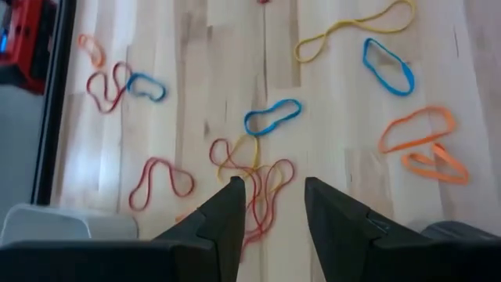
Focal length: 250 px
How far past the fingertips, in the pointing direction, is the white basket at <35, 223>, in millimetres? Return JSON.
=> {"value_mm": 169}
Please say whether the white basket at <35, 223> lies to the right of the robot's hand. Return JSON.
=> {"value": false}
